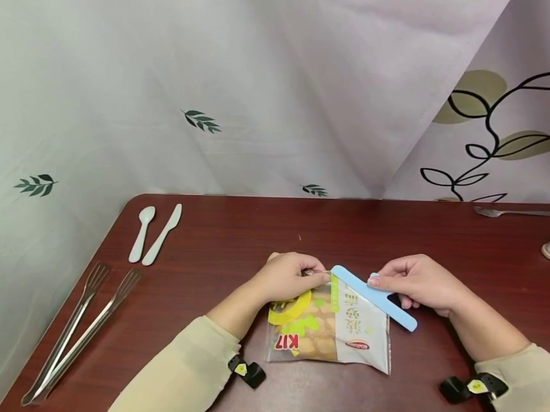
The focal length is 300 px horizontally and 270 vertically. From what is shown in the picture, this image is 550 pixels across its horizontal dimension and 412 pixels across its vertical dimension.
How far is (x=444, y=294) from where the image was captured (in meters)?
0.413

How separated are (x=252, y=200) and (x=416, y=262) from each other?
36.6 cm

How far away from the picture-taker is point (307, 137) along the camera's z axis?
0.518 metres

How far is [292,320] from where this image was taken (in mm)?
452

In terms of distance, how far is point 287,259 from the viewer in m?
0.478

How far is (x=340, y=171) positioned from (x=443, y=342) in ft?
1.176

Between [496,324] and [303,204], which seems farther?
[303,204]

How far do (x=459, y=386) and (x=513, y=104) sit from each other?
0.430m

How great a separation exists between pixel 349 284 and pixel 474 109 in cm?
35.1

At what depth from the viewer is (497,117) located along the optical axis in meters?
0.448

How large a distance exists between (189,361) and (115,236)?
374 mm

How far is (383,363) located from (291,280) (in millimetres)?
174

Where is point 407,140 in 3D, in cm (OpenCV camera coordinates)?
(16.0, -8.7, 35.9)

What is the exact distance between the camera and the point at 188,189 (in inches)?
26.75

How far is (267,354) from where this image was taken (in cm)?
44.1

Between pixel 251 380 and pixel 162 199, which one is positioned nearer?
pixel 251 380

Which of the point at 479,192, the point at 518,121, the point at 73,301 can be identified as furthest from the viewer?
the point at 479,192

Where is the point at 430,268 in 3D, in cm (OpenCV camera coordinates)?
(23.2, 10.4, 44.2)

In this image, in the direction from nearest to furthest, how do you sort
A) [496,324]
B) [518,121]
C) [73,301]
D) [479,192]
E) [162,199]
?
[496,324], [518,121], [73,301], [479,192], [162,199]

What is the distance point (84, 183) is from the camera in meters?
0.566

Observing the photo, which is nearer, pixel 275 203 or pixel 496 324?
pixel 496 324

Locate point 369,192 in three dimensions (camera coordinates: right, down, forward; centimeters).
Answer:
(20.4, -3.2, 63.8)

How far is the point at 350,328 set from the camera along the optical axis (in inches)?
16.79
